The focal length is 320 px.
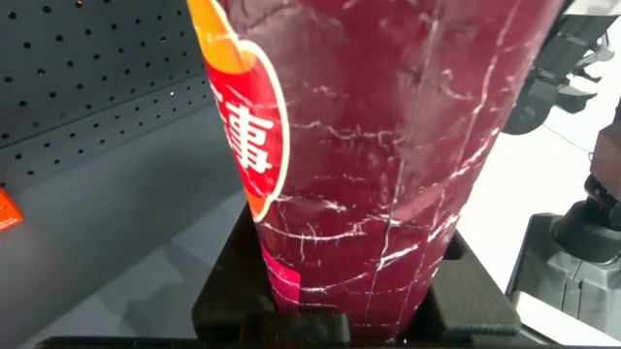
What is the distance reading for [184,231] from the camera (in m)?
0.32

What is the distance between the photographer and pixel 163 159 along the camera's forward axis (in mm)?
376

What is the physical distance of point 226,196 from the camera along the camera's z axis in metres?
0.36

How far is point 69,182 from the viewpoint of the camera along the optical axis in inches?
12.71

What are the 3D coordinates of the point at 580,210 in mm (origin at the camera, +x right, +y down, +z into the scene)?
(339, 39, 394)

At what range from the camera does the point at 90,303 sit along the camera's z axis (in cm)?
25.5

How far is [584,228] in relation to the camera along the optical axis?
38.4 cm

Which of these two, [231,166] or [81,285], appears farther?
[231,166]

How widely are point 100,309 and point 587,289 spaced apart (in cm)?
51.4

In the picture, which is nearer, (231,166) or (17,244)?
(17,244)

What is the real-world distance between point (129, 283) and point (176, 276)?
3.8cm

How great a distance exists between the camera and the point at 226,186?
37.5cm

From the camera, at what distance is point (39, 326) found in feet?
0.78

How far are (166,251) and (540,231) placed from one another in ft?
1.60

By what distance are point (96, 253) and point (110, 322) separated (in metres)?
0.07

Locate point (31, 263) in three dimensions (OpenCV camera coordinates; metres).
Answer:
(-0.235, 0.071, 0.264)

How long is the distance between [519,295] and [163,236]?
1.359 feet

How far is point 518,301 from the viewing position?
37.8 cm

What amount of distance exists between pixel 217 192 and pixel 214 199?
0.01 m

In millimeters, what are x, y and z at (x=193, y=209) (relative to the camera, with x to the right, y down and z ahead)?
(-126, 33, 342)

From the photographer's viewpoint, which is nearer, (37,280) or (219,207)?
(37,280)
